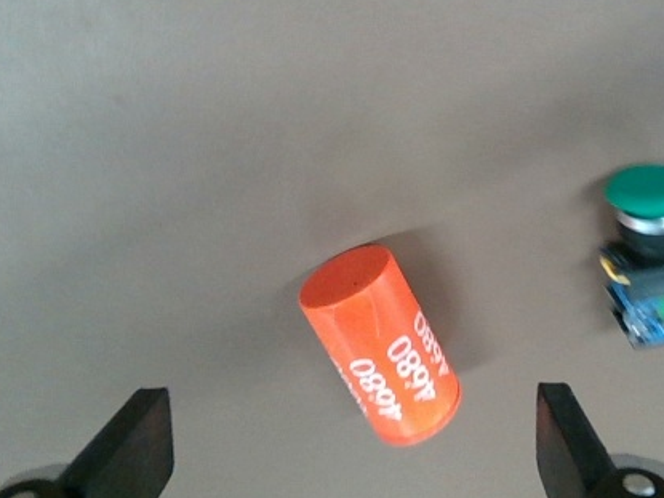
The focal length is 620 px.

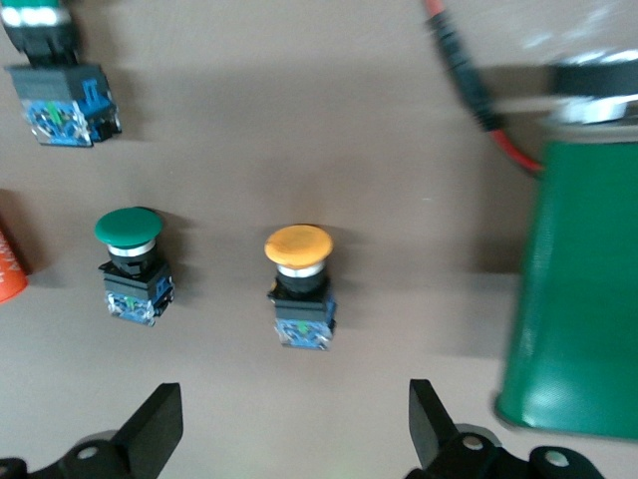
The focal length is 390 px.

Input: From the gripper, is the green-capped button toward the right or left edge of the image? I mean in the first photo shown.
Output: Right
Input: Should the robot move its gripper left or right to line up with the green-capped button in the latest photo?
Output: Left
